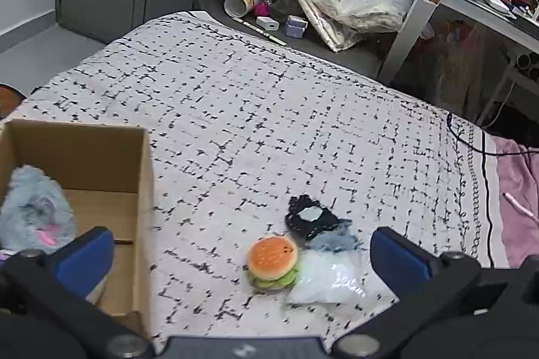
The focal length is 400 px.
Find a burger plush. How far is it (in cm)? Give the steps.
Pixel: (273, 259)
Opposite edges: (247, 263), (296, 263)
Apparent size = 296 − 247 = 49 px
Physical size ≈ 4.6 cm
Depth = focal length × physical size / apparent size = 400 × 4.6 / 49 = 37.6 cm
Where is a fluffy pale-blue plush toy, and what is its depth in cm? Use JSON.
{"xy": [36, 216], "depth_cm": 32.0}
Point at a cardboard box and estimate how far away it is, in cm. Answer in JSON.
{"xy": [101, 166], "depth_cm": 40.4}
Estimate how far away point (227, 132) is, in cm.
55.9
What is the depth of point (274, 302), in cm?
35.7
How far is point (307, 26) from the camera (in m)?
0.963
